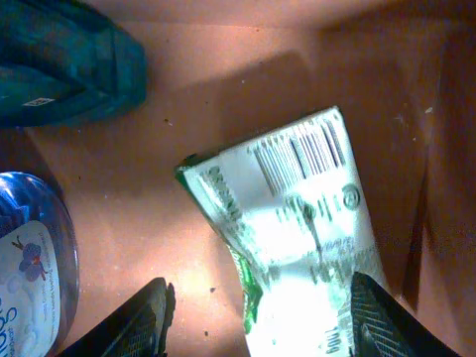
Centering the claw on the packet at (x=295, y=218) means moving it 0.01 meters right and 0.02 meters up.
